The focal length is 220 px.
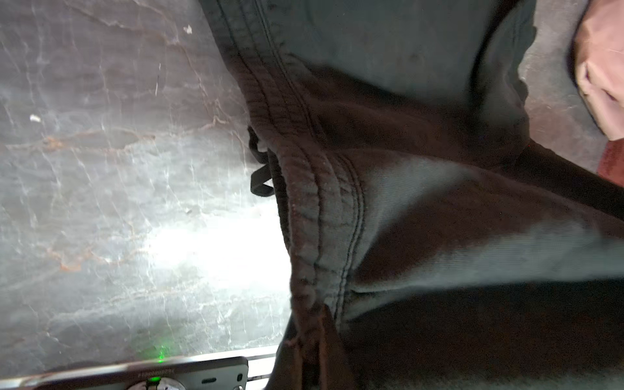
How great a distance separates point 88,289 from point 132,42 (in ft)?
0.698

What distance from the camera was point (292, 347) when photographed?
0.231 ft

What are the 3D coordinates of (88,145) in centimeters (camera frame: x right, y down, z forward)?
(-18.8, -3.8, 18.6)

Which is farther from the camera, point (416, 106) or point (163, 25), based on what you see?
point (416, 106)

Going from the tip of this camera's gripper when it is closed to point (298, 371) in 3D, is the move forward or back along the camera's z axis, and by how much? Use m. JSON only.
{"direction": "back", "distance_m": 0.030}

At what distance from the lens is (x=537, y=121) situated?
0.400 m

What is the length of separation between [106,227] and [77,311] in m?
0.082

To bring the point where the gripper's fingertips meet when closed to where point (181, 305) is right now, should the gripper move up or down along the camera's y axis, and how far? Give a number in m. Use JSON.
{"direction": "down", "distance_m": 0.063}

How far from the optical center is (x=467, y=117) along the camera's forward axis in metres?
0.296

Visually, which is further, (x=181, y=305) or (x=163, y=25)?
(x=181, y=305)

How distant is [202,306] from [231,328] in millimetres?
46

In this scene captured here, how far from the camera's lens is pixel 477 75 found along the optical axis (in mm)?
292

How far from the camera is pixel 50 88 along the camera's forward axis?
0.564ft

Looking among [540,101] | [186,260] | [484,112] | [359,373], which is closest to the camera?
[359,373]

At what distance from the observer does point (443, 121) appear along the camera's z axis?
0.908ft

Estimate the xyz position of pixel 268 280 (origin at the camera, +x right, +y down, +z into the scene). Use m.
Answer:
(-0.051, 0.101, 0.271)

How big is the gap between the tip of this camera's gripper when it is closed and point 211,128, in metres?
0.191

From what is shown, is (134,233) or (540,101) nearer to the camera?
(134,233)

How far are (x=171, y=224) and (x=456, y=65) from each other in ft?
1.237

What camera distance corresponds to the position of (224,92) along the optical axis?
21.4 centimetres

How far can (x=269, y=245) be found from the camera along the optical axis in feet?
0.858

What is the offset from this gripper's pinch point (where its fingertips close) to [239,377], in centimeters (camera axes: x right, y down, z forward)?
(-9.0, 17.3, 19.0)

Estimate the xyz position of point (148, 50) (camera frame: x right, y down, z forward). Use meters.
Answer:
(-0.138, -0.115, 0.188)

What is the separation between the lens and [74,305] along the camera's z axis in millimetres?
205

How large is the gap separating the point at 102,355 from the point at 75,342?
0.027 m

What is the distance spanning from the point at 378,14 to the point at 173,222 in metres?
0.286

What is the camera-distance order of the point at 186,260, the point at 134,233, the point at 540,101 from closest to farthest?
the point at 134,233, the point at 186,260, the point at 540,101
